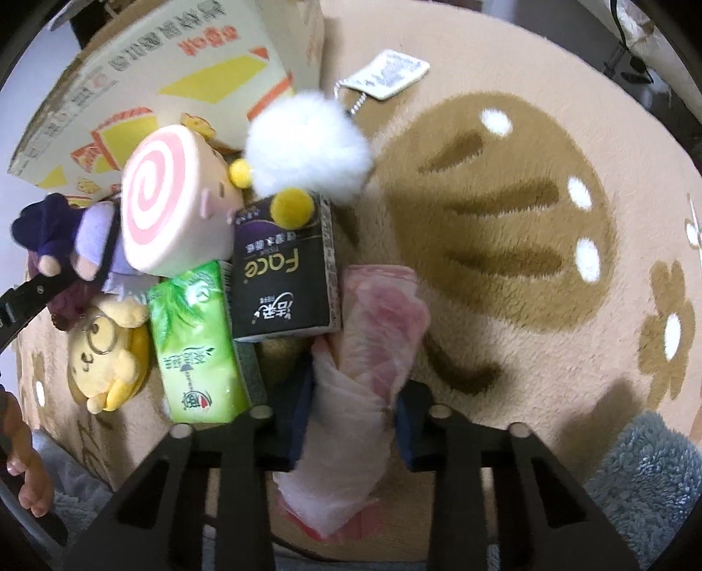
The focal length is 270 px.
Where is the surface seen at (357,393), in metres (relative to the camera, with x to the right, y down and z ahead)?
(0.003, 0.038, 0.095)

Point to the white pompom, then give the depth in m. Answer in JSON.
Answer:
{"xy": [307, 149], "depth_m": 0.098}

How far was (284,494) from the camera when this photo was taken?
0.093 metres

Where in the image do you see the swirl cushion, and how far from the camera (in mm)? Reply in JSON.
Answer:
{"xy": [171, 202], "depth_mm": 92}

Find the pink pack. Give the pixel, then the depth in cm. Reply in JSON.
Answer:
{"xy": [364, 352], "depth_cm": 9.8}

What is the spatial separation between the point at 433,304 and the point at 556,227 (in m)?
0.089

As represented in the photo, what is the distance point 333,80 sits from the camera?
0.147 meters

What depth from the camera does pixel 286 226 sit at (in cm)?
10.1

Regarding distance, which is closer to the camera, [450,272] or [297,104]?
[297,104]

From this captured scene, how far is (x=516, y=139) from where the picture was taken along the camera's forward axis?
126mm

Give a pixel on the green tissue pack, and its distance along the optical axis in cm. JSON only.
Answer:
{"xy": [198, 347], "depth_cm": 10.6}

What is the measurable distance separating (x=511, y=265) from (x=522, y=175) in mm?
57

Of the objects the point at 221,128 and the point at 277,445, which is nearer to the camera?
the point at 277,445

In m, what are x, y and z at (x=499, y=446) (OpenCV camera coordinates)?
(0.043, 0.044, 0.059)

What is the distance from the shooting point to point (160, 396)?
13.9 cm

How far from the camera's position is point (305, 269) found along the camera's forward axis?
10.3cm

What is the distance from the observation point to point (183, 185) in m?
0.092

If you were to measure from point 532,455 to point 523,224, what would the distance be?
0.116 m

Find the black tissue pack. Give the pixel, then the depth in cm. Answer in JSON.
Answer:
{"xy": [285, 281], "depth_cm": 10.4}

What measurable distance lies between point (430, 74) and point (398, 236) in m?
0.130

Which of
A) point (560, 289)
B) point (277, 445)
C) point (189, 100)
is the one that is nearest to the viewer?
point (277, 445)

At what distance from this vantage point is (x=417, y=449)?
0.064 meters

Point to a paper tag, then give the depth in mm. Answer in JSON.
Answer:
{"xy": [386, 79], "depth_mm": 138}
